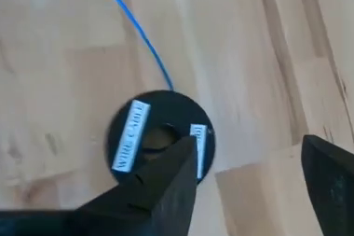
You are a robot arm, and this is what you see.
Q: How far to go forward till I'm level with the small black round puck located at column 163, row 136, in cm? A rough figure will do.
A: Around 9 centimetres
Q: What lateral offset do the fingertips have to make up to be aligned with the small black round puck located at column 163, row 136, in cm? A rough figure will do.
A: Left by 5 centimetres
